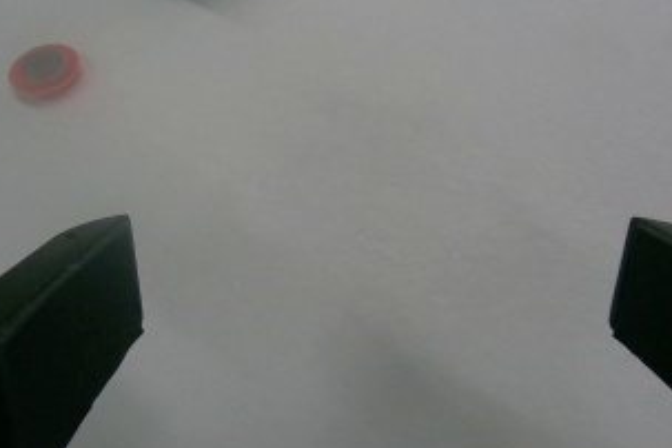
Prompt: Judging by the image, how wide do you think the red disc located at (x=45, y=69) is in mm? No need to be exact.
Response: 30

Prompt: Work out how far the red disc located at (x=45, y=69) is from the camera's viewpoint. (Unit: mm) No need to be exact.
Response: 205

